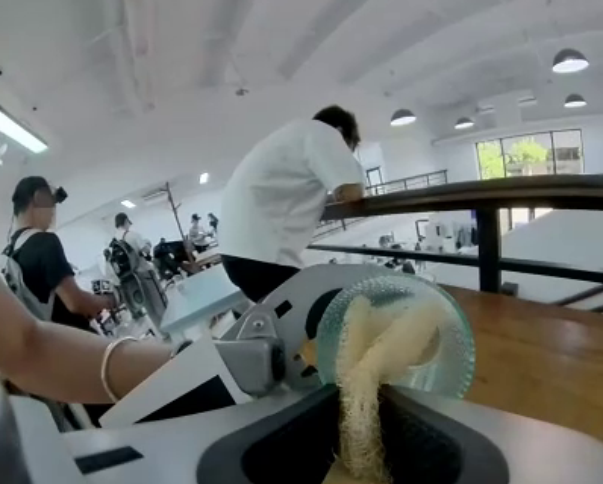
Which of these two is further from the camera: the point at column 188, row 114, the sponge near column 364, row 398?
the point at column 188, row 114
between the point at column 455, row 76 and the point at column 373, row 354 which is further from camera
the point at column 455, row 76
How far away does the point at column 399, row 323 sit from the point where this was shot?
approximately 0.10 meters
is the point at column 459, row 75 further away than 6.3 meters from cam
no
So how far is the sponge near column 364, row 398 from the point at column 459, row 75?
approximately 5.43 meters
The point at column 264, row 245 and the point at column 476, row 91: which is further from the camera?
the point at column 476, row 91
